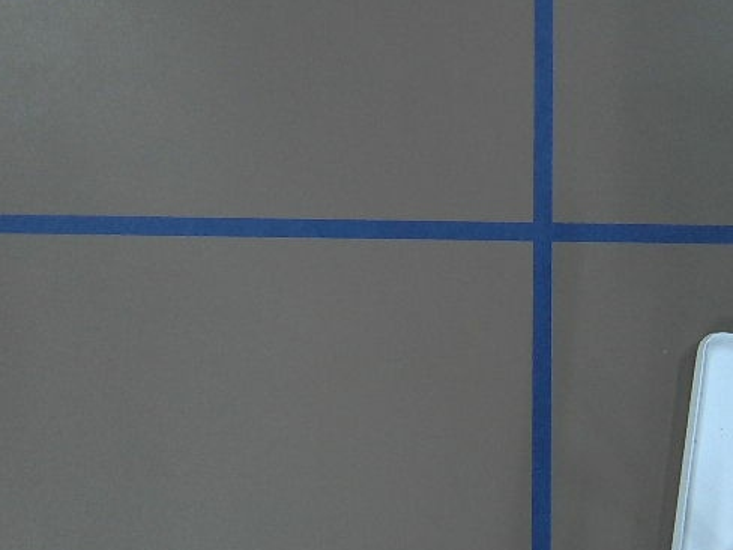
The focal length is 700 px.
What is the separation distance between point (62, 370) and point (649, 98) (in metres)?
0.341

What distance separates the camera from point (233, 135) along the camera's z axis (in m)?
0.377

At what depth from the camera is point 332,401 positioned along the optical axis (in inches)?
14.34

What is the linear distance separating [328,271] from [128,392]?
0.398 feet

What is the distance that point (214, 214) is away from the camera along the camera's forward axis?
0.375 meters

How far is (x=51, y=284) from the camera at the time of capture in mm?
376

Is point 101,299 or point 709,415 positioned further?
point 101,299

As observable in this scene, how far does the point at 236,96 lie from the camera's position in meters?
0.379

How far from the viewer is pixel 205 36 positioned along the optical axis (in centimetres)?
38.2

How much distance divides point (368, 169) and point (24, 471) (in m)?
0.238

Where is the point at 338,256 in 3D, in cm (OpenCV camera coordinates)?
(-1.4, -1.0, 37.0)

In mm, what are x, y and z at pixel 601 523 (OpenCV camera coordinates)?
(122, 129, 353)

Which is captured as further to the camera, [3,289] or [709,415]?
[3,289]

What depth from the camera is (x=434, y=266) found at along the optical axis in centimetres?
36.7

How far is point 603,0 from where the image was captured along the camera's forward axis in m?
0.373

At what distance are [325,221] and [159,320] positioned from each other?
0.101 m

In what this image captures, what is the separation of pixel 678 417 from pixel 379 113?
22.4 cm

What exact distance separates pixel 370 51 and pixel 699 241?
7.94 inches

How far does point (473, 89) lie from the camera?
0.373 m

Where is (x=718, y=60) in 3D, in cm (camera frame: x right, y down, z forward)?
(18.9, -11.5, 36.8)

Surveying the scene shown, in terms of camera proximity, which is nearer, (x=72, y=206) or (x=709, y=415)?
(x=709, y=415)
